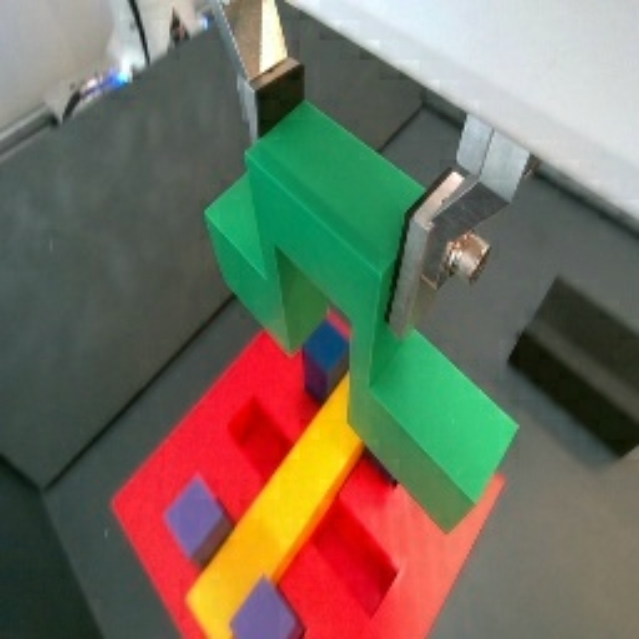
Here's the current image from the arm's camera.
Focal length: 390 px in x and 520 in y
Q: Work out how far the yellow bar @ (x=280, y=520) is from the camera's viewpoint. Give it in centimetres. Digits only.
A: 28.2
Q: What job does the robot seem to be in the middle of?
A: Assembling interlocking blocks
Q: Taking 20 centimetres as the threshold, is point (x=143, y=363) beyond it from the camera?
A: yes
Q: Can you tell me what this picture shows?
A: A metal gripper holds a green angular block above a red base with recesses, where a yellow bar and several blue-purple blocks sit, with a black block off to the right on a dark surface.
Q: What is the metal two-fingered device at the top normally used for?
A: It is used for gripping and moving objects.
